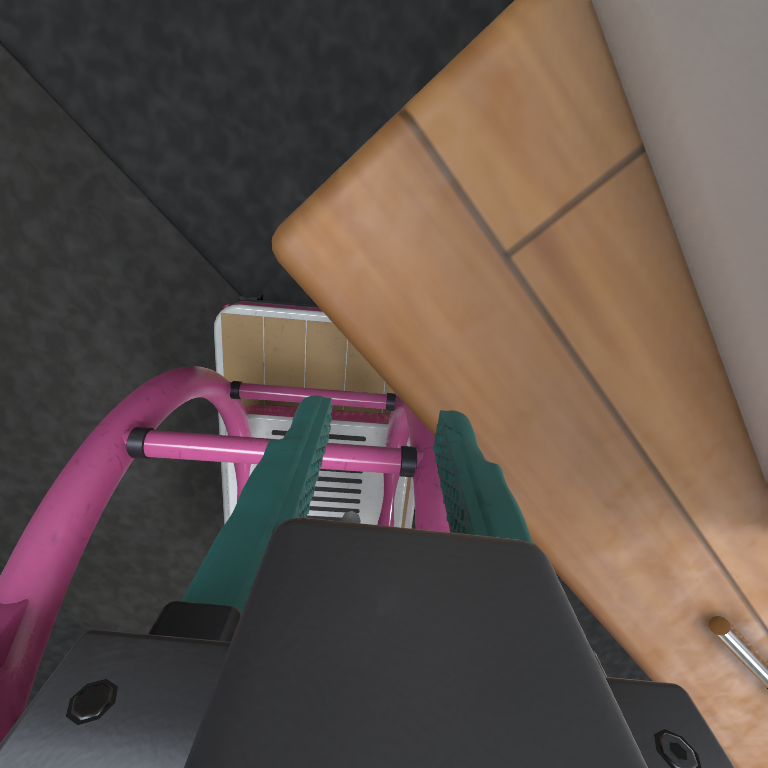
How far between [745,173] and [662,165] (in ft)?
0.178

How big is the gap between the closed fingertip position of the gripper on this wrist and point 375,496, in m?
0.885

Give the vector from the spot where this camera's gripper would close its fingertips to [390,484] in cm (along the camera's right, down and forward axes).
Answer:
(1.5, 21.7, 83.0)

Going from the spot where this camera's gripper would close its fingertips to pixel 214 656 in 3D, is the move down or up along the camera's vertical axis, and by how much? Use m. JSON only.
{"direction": "down", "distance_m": 0.019}

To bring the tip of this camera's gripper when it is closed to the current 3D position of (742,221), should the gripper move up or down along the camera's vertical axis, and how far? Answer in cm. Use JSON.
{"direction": "up", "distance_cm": 8.9}

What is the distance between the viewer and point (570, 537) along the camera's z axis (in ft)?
1.104

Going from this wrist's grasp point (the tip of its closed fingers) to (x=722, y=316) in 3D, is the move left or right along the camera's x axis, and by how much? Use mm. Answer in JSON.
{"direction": "right", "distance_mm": 196}

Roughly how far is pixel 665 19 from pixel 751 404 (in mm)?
222

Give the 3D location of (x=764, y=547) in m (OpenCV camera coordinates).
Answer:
(0.298, 0.128, 0.339)

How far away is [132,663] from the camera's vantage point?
0.053 m

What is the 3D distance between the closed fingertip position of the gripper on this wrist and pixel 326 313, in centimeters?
12.9

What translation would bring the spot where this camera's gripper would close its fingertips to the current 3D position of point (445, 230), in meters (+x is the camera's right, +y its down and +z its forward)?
(0.036, -0.104, 0.083)

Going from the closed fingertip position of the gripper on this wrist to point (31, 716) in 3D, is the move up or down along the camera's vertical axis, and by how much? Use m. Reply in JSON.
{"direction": "down", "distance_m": 0.020}

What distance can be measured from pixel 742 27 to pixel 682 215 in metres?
0.100

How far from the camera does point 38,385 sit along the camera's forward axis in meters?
1.201

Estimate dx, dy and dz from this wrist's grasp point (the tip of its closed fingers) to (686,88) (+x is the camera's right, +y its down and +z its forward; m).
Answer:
(0.128, -0.141, 0.015)

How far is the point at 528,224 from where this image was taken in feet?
0.817

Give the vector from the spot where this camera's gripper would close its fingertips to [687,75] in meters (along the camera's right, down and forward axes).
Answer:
(0.126, -0.143, 0.011)

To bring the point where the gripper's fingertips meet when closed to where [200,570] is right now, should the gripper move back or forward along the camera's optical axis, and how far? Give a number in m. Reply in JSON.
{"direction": "back", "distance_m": 0.088}

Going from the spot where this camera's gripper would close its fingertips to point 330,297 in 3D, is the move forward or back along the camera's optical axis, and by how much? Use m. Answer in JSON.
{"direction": "forward", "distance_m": 0.098}
